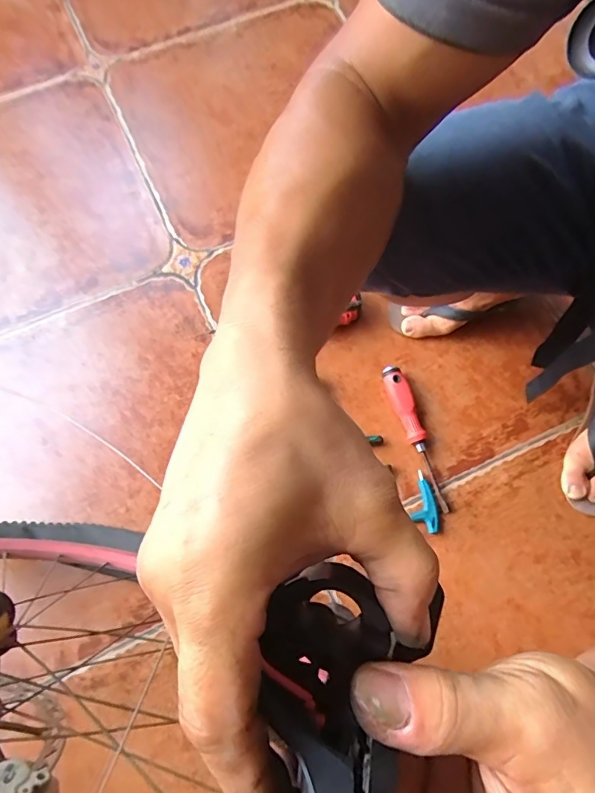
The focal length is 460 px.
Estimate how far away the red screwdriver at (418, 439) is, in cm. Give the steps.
Edge pixels: (388, 366), (448, 513)
Physical size parallel to the image plane ≈ 22.2 cm
Size in the image = √((448 - 388)² + (513 - 366)²) = 159 px
Distance = focal length × physical size / size in the image = 460 × 22.2 / 159 = 64.2 cm
